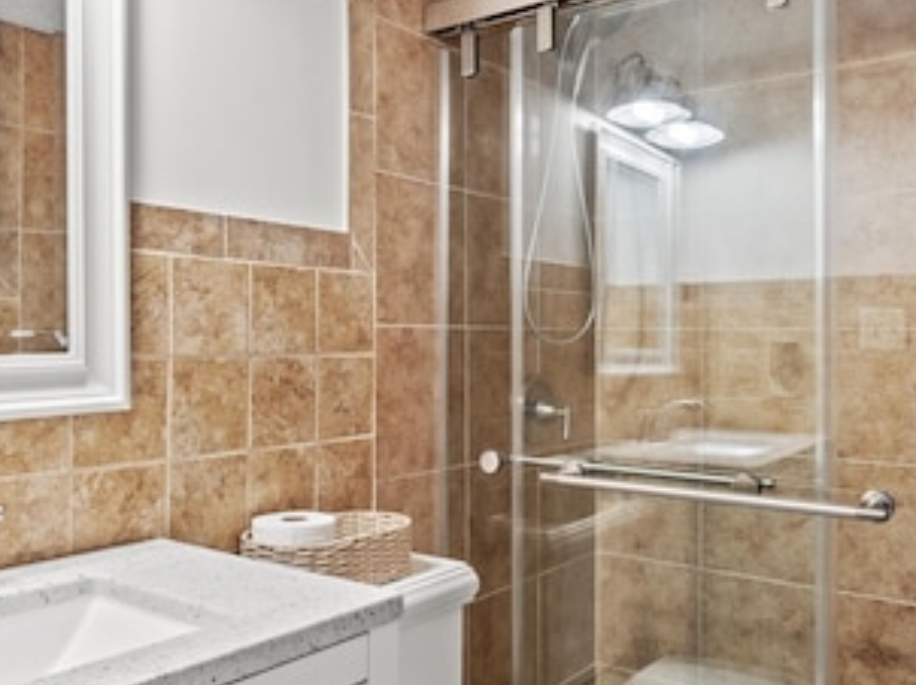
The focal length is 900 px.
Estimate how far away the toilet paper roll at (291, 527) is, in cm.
160.7
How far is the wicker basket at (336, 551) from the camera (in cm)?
160.9
